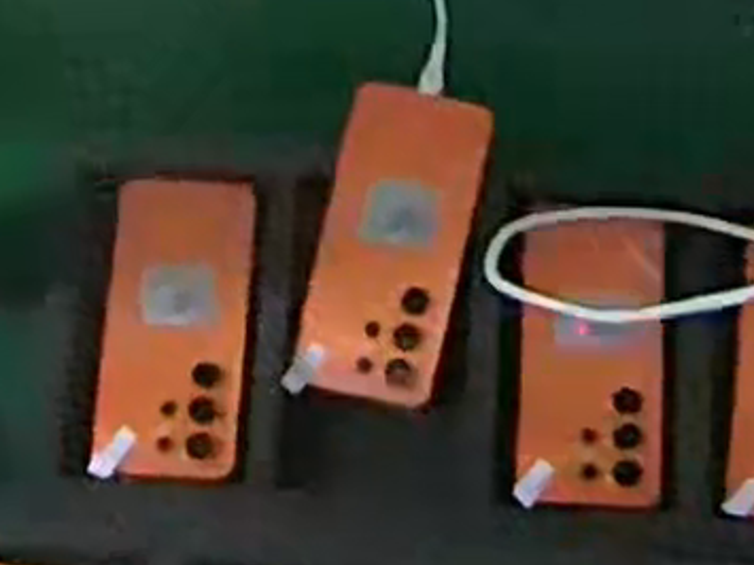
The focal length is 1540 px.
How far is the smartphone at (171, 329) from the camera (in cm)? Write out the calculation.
Opposite edges: (186, 179), (162, 480)
Real size across the line of sight ~ 17.0 cm
Size in pixels = sqrt((186 - 162)**2 + (480 - 179)**2) = 302 px
Distance = focal length * real size / size in pixels = 1540 * 17.0 / 302 = 86.7 cm
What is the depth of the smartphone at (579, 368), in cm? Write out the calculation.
Opposite edges: (590, 223), (588, 506)
Real size across the line of sight ~ 15.5 cm
Size in pixels = sqrt((590 - 588)**2 + (506 - 223)**2) = 283 px
Distance = focal length * real size / size in pixels = 1540 * 15.5 / 283 = 84.3 cm
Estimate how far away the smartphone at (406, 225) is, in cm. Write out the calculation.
Opposite edges: (427, 94), (357, 398)
Real size across the line of sight ~ 17.3 cm
Size in pixels = sqrt((427 - 357)**2 + (398 - 94)**2) = 312 px
Distance = focal length * real size / size in pixels = 1540 * 17.3 / 312 = 85.4 cm
